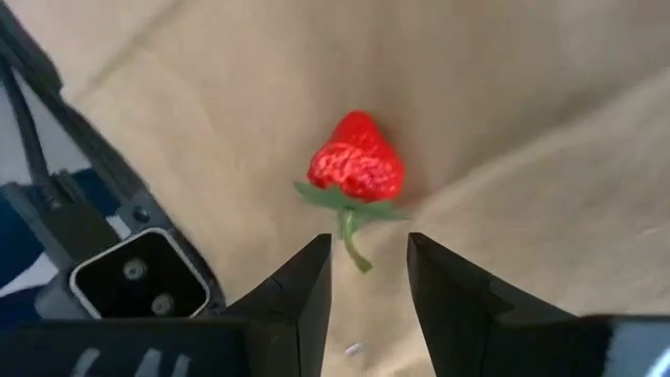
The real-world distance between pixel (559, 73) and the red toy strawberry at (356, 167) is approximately 3 inches.
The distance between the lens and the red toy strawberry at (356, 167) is 4 inches.
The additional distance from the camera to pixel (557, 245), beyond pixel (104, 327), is 4 inches.
